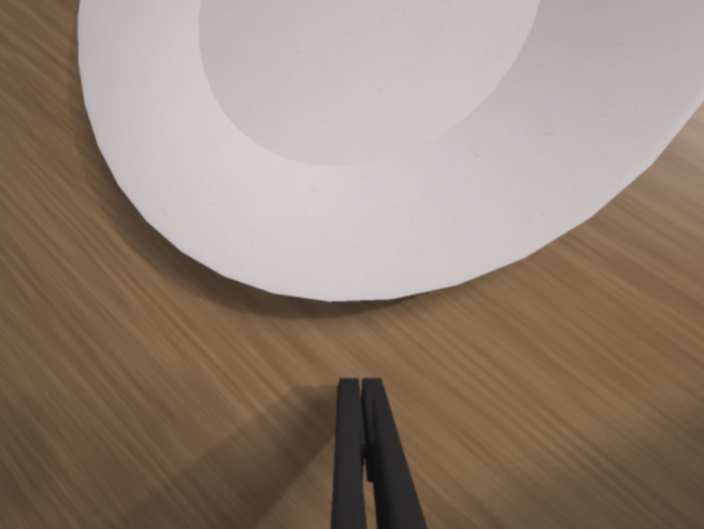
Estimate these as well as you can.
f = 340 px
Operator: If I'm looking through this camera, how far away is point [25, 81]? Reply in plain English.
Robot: Looks like 7.1 inches.
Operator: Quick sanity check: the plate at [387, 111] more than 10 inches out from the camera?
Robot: no
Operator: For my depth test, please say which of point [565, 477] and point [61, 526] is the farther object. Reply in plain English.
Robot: I think point [61, 526].
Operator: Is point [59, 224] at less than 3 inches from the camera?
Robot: no
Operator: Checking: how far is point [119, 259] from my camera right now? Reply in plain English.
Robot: Estimated at 6.3 inches.
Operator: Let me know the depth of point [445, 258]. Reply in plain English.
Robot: Roughly 4.5 inches from the viewpoint.
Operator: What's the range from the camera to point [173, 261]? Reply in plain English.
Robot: 6.1 inches or so.
